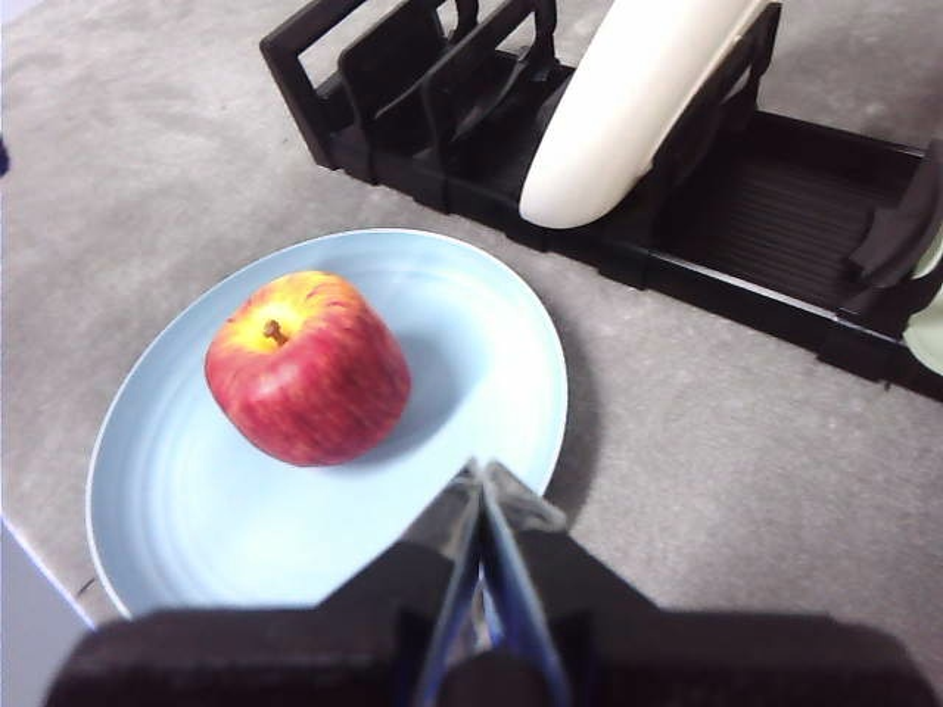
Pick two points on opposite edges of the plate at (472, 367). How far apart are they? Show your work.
Actual size ≈ 20.4 cm
Edge pixels: (88, 527), (544, 306)
Size in the image = √((544 − 88)² + (527 − 306)²) = 507 px
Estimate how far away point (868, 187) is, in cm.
30.9
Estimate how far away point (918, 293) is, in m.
0.24
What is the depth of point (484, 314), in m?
0.30
